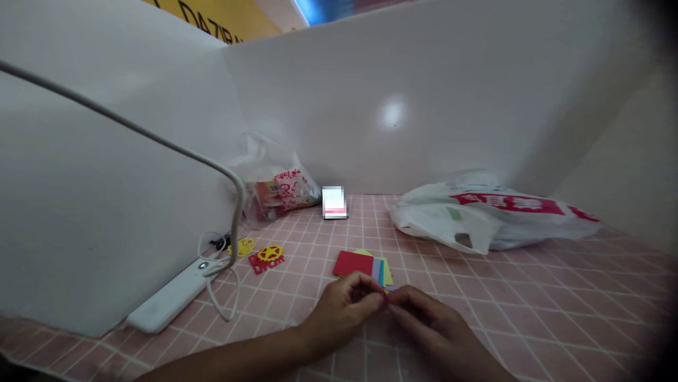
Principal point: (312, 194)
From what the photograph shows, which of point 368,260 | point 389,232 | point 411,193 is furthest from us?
point 411,193

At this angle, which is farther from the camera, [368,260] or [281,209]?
[281,209]

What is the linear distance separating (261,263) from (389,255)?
290 mm

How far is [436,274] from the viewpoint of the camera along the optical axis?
12.37 inches

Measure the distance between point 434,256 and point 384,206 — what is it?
0.24 metres

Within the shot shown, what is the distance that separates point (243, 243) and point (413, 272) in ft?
1.34

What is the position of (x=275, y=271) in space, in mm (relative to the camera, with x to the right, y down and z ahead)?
(-81, 222, 357)

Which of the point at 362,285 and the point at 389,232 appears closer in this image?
the point at 362,285

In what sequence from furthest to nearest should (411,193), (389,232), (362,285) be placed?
(411,193) → (389,232) → (362,285)

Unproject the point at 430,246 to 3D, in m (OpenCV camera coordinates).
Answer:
(0.271, 0.157, 0.380)

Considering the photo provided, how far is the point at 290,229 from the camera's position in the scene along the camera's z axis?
1.598 ft

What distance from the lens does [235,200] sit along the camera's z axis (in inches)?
19.48

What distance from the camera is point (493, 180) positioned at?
480 mm

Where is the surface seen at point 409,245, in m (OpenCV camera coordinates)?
(0.224, 0.160, 0.385)

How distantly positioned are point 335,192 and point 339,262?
30.6 cm

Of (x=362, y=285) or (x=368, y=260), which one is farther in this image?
(x=368, y=260)

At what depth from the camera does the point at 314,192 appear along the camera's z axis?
544mm

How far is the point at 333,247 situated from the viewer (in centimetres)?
40.3

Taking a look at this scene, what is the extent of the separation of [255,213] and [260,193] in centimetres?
8.2

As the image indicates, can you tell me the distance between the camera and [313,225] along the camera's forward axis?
49.3 centimetres

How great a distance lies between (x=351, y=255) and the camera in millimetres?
364

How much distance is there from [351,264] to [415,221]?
0.18 meters

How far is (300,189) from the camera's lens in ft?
1.61
